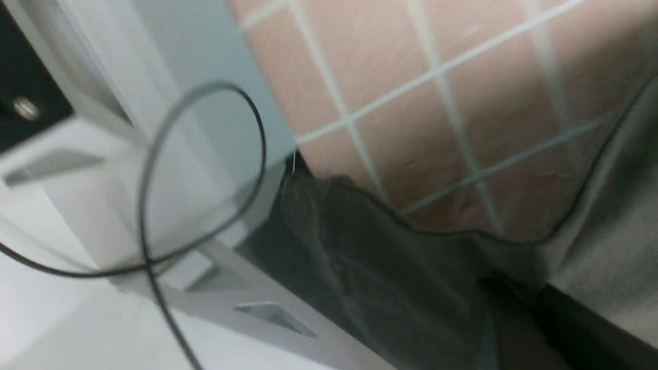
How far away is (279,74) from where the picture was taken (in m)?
0.181

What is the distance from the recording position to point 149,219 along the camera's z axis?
33.6 centimetres

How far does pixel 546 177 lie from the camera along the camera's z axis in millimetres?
203

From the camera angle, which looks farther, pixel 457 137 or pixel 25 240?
pixel 25 240

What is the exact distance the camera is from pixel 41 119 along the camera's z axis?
0.593 ft

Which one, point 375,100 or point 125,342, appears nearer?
point 375,100

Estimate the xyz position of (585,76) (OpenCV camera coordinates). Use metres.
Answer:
(0.100, -0.047, 0.189)

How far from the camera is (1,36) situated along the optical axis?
17.2cm

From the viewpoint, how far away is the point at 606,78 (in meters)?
0.190

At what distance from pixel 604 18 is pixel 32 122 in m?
0.225

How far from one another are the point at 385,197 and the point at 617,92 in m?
0.103

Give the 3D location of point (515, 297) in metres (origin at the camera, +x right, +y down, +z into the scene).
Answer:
(0.037, 0.022, 0.097)

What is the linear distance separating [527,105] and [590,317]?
0.401ft

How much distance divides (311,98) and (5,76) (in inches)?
4.52

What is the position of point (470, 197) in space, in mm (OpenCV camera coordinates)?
(58, 1, 203)

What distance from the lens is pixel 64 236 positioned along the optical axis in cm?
29.6

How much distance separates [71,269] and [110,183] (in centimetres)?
6.0

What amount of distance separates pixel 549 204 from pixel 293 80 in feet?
0.405

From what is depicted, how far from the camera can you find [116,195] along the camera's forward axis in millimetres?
317

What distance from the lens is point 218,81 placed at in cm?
32.3
